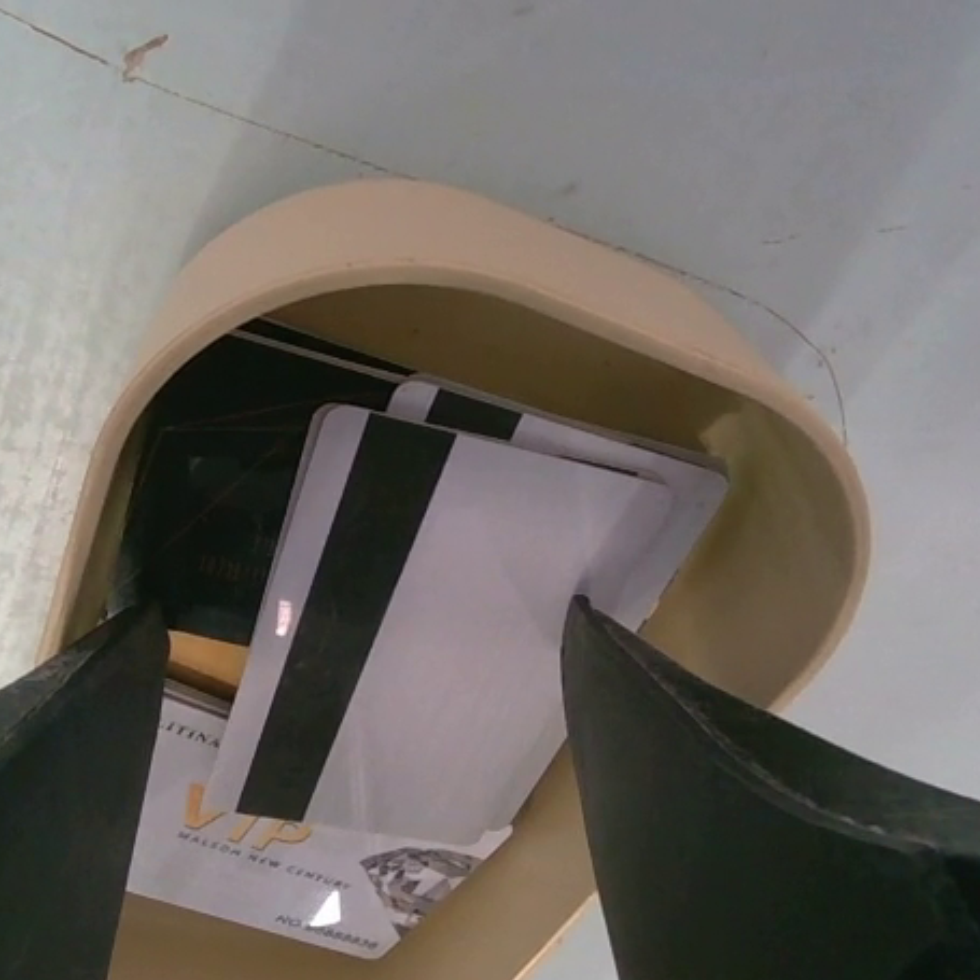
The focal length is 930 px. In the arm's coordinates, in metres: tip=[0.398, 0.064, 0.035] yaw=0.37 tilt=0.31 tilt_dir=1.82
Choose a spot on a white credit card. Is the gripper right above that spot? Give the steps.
White credit card: pixel (453, 528)
Where the gripper would land: (359, 622)
Error right in the picture ≈ 0.014 m
Error up in the picture ≈ 0.019 m
Picture right, in the arm's axes = (cos(yaw), sin(yaw)) = (cos(0.37), sin(0.37)) = (0.932, 0.362)
Picture up, in the arm's axes = (-sin(yaw), cos(yaw)) = (-0.362, 0.932)
Move = error right × picture right + error up × picture up = 0.014 × (0.932, 0.362) + 0.019 × (-0.362, 0.932) = (0.006, 0.023) m
Goal = tip + move = (0.398, 0.064) + (0.006, 0.023) = (0.404, 0.087) m
Distance to move = √(0.006² + 0.023²) = 0.024 m
Lined up (within 0.02 m)? 0.024 ≥ 0.02, so no
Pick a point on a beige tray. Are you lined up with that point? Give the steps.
Beige tray: pixel (403, 268)
Where the gripper would land: (359, 622)
Error right in the picture ≈ 0.004 m
Error up in the picture ≈ 0.066 m
Picture right, in the arm's axes = (cos(yaw), sin(yaw)) = (cos(0.37), sin(0.37)) = (0.932, 0.362)
Picture up, in the arm's axes = (-sin(yaw), cos(yaw)) = (-0.362, 0.932)
Move = error right × picture right + error up × picture up = 0.004 × (0.932, 0.362) + 0.066 × (-0.362, 0.932) = (-0.020, 0.063) m
Goal = tip + move = (0.398, 0.064) + (-0.020, 0.063) = (0.378, 0.127) m
Distance to move = √((-0.020)² + 0.063²) = 0.066 m
Lined up (within 0.02 m)? 0.066 ≥ 0.02, so no
